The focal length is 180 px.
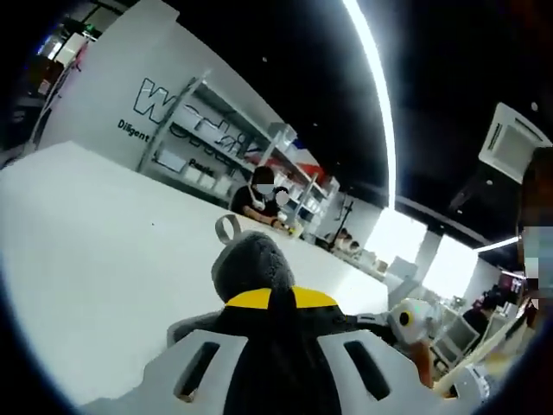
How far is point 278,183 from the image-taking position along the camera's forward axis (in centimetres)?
331.3

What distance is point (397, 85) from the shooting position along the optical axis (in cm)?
160.0

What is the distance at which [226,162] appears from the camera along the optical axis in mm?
2959

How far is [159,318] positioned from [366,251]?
12.333ft

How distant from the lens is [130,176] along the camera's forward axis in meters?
0.608

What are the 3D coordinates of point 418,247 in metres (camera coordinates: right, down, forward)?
(4.621, 1.338, 4.709)

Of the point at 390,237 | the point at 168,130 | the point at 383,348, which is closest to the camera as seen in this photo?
the point at 383,348

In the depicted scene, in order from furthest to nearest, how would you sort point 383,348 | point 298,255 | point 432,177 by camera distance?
point 432,177 → point 298,255 → point 383,348

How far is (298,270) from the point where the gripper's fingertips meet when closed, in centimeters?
67.3

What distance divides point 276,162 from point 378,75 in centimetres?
263.7

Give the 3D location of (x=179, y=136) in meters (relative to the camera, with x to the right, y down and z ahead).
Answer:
(-1.420, -1.007, 2.179)

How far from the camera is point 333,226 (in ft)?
18.607

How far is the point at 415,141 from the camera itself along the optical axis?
237.9 cm

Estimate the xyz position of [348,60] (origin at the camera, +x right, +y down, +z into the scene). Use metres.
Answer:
(0.834, -1.779, 1.564)

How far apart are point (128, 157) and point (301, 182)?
3584 millimetres

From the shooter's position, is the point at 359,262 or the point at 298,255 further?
the point at 359,262

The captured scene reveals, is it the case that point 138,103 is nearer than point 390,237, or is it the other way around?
point 138,103

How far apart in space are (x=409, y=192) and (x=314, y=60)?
4150 mm

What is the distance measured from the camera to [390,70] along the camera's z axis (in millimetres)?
1443

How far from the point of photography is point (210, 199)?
286.6 centimetres

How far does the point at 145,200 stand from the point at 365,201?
6.498m

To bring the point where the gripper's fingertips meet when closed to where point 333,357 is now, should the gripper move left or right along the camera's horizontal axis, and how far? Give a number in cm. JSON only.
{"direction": "right", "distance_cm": 2.2}

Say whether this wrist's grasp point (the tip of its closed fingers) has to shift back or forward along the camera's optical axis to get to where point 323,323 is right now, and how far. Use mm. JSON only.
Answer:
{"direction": "back", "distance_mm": 54}

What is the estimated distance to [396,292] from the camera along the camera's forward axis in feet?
3.352

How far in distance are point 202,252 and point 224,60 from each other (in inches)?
117.67

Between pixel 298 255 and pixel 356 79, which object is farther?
pixel 356 79

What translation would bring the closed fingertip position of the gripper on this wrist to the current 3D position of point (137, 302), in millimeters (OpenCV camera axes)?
(-184, 74, 38)
